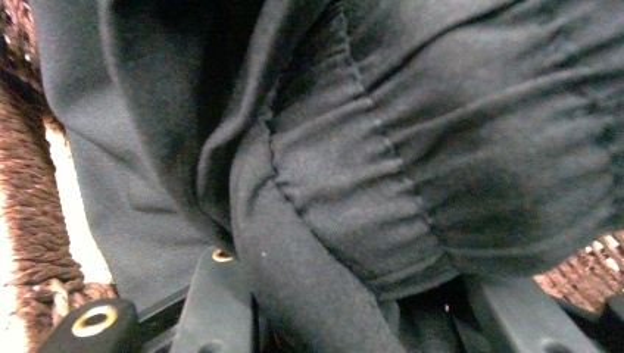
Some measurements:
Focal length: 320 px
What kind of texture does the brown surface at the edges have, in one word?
Woven
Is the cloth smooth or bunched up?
Bunched up and wrinkled
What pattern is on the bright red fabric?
The fabric isn't bright red; it is plain dark grey.
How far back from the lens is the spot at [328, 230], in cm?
6.1 cm
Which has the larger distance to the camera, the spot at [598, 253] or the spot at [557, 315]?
The spot at [598, 253]
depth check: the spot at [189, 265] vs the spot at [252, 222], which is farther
The spot at [189, 265]
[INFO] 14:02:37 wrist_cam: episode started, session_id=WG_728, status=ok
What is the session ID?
WG_728
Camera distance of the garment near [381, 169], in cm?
5.9 cm
